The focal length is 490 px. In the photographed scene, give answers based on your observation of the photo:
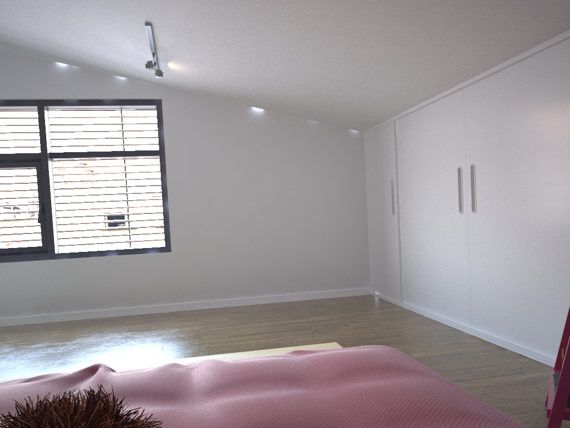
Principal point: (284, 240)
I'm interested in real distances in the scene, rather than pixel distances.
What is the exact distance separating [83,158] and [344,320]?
302cm

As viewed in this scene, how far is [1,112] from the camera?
476 centimetres

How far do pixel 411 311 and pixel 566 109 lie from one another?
7.45 feet

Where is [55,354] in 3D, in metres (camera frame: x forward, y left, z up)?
(3.53, 1.64, -0.81)

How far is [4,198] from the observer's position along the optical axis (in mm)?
4792

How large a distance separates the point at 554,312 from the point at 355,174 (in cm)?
291

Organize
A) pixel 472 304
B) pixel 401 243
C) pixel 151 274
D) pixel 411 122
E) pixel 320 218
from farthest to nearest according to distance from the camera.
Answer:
pixel 320 218, pixel 151 274, pixel 401 243, pixel 411 122, pixel 472 304

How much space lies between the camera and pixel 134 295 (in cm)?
490

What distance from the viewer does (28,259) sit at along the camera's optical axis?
474 cm

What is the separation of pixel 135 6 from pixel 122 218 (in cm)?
240

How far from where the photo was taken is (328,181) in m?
5.25

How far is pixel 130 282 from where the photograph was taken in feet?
16.0

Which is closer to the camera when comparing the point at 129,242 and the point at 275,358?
the point at 275,358

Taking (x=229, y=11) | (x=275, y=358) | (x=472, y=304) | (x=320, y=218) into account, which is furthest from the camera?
(x=320, y=218)

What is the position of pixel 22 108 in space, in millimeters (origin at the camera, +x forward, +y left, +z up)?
(4781, 2546, 1281)

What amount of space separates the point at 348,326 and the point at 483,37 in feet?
7.41

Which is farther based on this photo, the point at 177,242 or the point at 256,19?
the point at 177,242

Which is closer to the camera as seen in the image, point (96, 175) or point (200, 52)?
point (200, 52)

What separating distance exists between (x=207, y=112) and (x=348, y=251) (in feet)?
6.77

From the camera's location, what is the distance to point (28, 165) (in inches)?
188

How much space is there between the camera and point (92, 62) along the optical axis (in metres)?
4.49

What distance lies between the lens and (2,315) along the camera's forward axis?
4.67m

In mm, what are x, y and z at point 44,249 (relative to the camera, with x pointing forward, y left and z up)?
(4840, 2364, -81)
